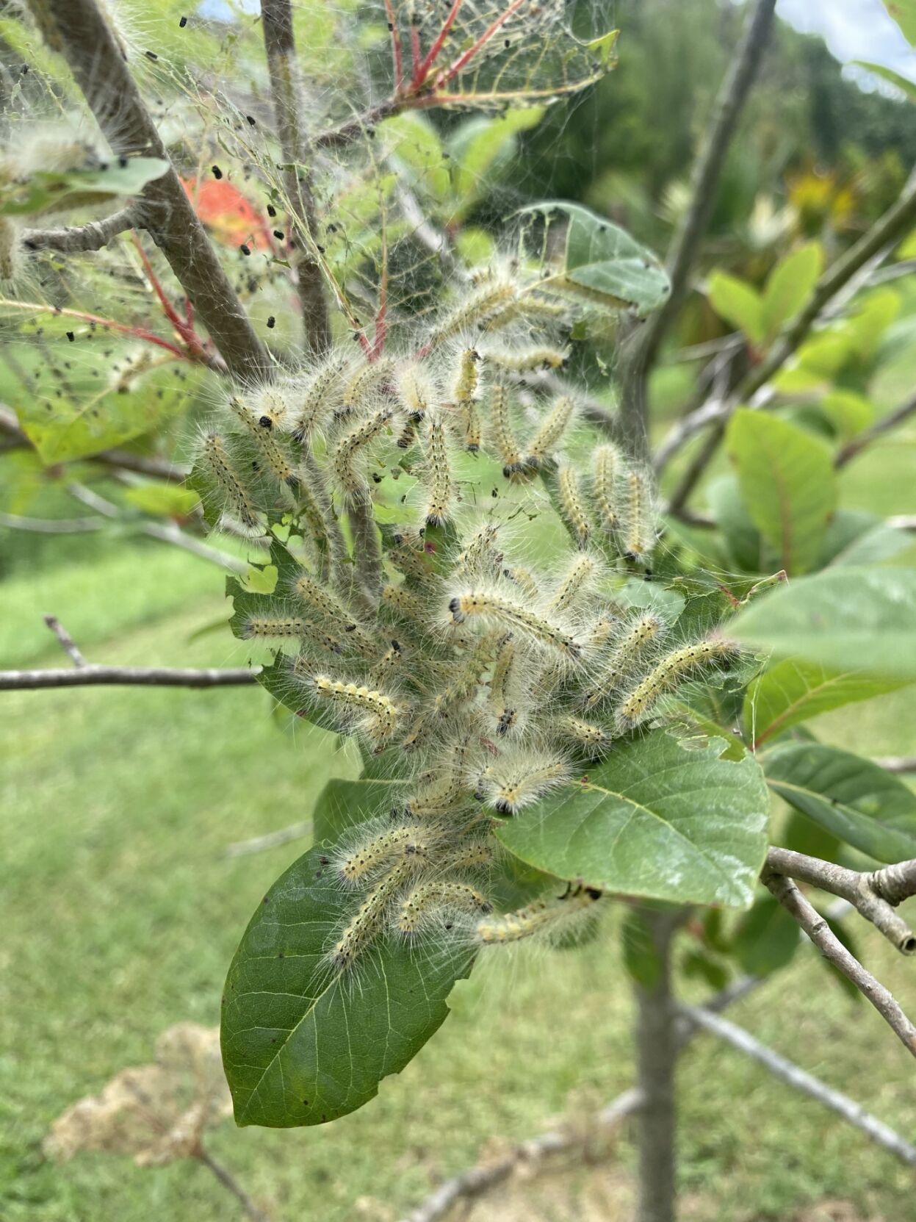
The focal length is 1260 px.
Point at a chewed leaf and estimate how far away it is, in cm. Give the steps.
Position in the image: (322, 1007)
Endpoints: (259, 1122), (350, 897)
Size in pixels = √((350 − 259)² + (1122 − 897)²) = 243 px
Real size ≈ 4.6 cm
Distance from the camera = focal length × real size ÷ size in pixels = 1260 × 4.6 ÷ 243 = 23.9 cm
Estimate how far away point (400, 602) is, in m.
0.254
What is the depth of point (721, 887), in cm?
20.1
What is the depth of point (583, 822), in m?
0.226
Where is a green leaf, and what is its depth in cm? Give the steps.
Position in the image: (655, 825)
Endpoints: (496, 832), (765, 820)
Size in pixels = √((765 − 496)² + (832 − 820)²) = 269 px
Real size ≈ 4.7 cm
Distance from the camera = focal length × real size ÷ size in pixels = 1260 × 4.7 ÷ 269 = 22.0 cm
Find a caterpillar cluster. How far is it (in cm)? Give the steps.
Position in the image: (452, 600)
Endpoints: (442, 311), (491, 943)
Size in pixels = √((491 − 442)² + (943 − 311)²) = 634 px
Real size ≈ 13.0 cm
Distance from the camera = focal length × real size ÷ size in pixels = 1260 × 13.0 ÷ 634 = 25.8 cm
